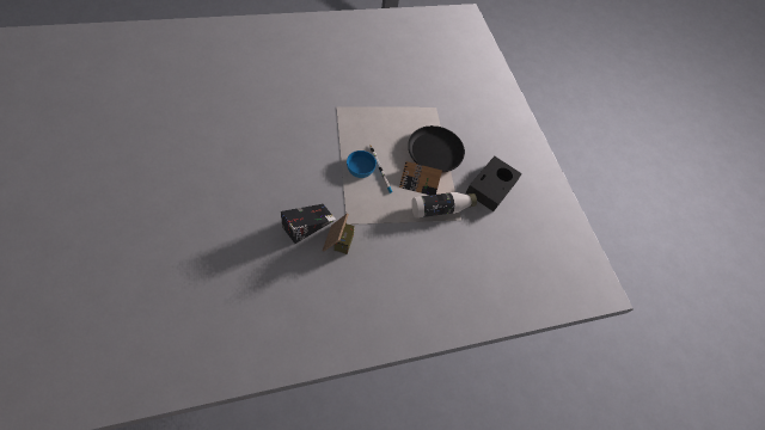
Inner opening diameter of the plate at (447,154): 14 centimeters
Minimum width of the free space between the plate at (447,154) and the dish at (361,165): 9 centimeters
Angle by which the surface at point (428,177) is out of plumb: 58°
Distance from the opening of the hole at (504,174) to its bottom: 3 centimeters
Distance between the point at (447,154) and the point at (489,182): 13 centimeters
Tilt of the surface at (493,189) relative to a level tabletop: 0°
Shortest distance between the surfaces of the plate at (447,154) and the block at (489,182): 5 centimeters
